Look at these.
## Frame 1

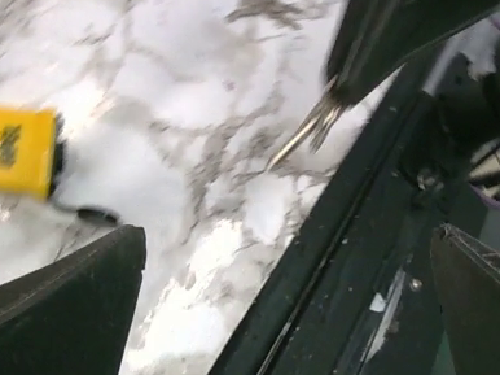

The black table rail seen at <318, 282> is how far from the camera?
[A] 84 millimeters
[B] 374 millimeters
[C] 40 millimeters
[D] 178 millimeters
[B] 374 millimeters

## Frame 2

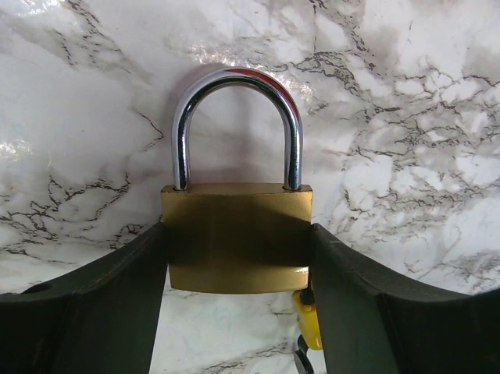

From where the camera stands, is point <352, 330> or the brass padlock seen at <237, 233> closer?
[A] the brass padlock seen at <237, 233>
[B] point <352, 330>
[B] point <352, 330>

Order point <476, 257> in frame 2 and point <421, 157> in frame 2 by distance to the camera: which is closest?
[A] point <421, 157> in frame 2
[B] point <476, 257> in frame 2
[A] point <421, 157> in frame 2

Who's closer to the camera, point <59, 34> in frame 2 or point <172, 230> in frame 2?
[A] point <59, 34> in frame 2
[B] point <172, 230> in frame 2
[A] point <59, 34> in frame 2

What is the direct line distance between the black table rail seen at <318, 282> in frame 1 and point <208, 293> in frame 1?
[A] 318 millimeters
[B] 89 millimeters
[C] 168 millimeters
[B] 89 millimeters

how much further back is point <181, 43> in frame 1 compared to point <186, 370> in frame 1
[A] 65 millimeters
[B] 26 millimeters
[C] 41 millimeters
[A] 65 millimeters

